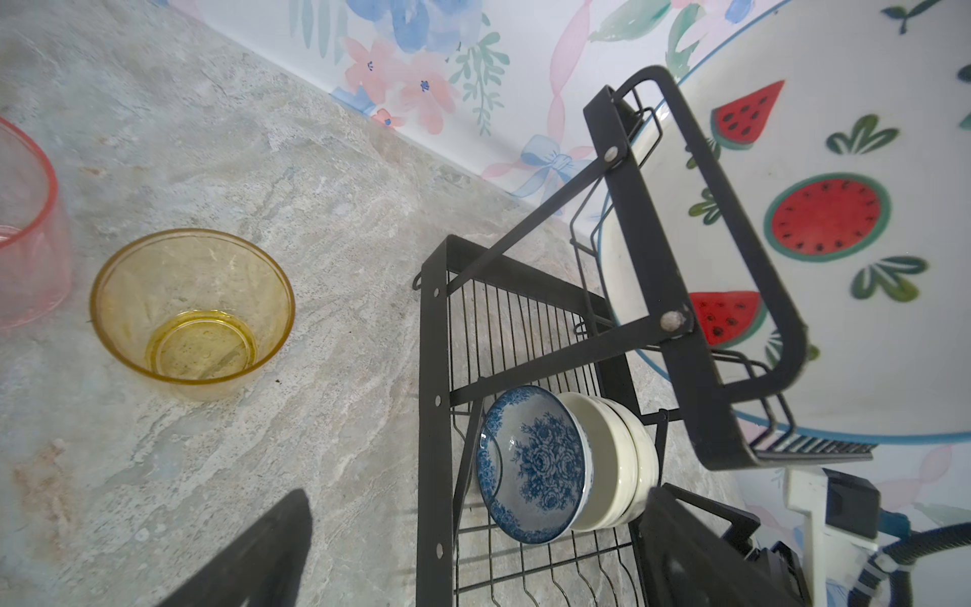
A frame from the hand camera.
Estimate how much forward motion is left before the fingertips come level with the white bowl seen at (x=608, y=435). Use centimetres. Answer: about 15.6 centimetres
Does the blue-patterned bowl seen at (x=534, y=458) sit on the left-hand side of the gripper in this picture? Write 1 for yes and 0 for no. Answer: 0
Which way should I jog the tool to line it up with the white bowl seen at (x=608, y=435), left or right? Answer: right
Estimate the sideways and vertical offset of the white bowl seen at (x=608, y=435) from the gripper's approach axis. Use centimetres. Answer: right: 11.6 centimetres and down: 13.4 centimetres
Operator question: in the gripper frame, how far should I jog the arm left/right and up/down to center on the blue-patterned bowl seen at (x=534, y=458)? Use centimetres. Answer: right: 5.8 centimetres and down: 18.1 centimetres
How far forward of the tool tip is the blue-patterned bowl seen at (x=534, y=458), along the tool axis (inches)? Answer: about 6.9 inches
